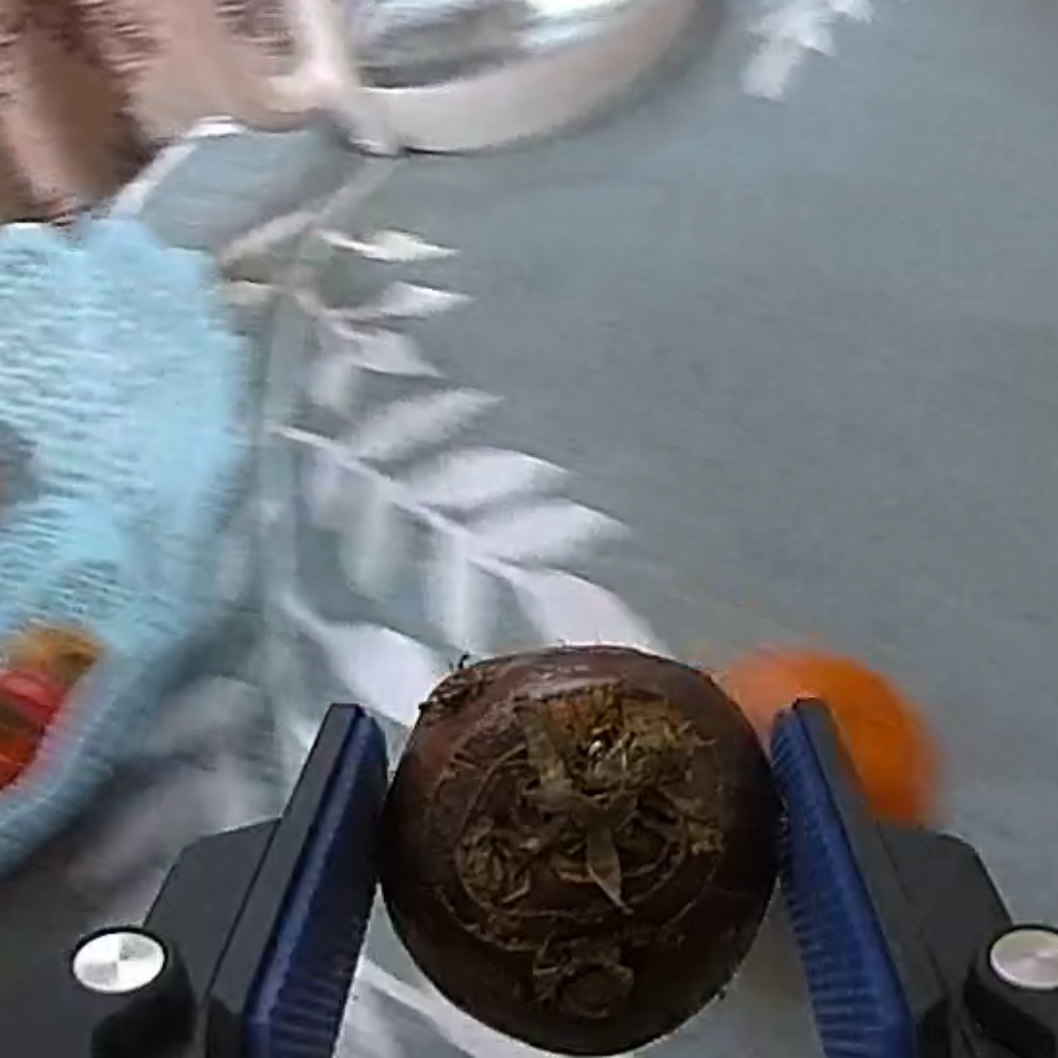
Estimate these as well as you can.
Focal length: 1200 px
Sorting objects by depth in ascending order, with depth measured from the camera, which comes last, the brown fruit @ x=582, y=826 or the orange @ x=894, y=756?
The orange.

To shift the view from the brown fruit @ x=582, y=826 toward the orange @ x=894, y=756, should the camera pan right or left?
Right.

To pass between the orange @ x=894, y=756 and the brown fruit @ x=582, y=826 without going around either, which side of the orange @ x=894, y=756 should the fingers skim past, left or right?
Left.

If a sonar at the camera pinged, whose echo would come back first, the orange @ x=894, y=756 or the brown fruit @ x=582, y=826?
The brown fruit.

